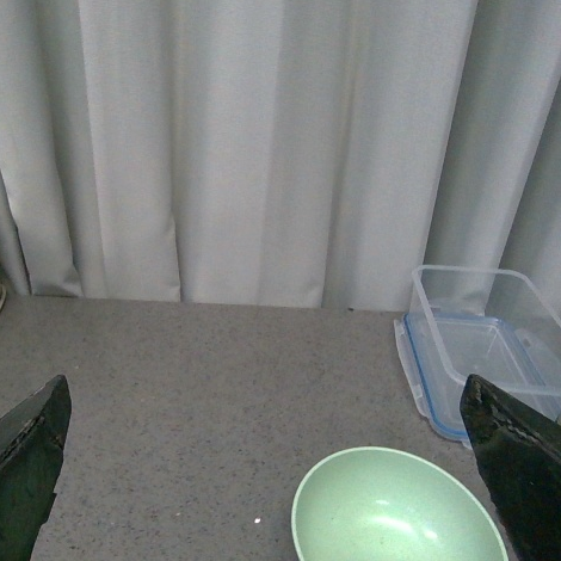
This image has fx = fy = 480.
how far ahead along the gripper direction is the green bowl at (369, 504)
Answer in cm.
~15.7 centimetres
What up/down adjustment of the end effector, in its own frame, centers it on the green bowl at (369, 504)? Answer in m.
0.266 metres down
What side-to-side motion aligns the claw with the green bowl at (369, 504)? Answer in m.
0.110 metres right
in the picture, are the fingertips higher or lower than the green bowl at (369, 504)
higher
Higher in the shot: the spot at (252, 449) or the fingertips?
the fingertips
